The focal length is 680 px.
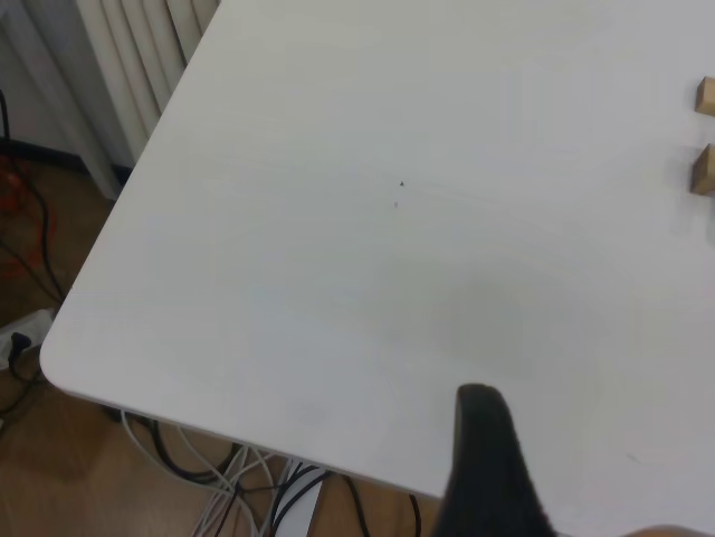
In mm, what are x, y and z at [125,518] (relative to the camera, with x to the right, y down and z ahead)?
(-496, 502, 1432)

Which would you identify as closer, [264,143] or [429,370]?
[429,370]

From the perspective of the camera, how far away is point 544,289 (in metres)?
0.528

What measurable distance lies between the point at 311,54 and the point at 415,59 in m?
0.097

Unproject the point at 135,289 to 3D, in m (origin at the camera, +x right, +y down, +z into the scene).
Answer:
(-0.179, 0.010, 0.536)

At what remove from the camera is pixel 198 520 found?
1417mm

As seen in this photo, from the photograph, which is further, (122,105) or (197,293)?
(122,105)

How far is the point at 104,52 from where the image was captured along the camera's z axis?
101.2cm

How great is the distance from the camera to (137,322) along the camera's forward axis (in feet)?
1.717

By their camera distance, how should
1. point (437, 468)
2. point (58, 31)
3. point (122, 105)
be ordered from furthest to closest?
1. point (58, 31)
2. point (122, 105)
3. point (437, 468)

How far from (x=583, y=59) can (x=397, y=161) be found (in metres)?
0.204

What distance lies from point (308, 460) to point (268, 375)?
69 millimetres

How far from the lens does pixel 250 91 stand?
0.623m

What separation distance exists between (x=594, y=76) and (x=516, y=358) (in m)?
0.284

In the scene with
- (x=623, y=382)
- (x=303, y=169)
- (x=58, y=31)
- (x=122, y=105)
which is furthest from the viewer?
(x=58, y=31)

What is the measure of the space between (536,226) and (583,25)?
228 mm

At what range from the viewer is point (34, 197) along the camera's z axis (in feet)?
6.082

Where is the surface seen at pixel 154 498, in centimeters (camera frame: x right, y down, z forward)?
(-44.2, 46.6, 144.9)

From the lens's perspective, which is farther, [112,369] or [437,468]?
[112,369]

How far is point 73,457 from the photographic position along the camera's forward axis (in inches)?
58.98

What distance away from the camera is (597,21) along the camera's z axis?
2.132 ft

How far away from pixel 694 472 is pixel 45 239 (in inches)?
67.25

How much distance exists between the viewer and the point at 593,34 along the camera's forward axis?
25.31 inches
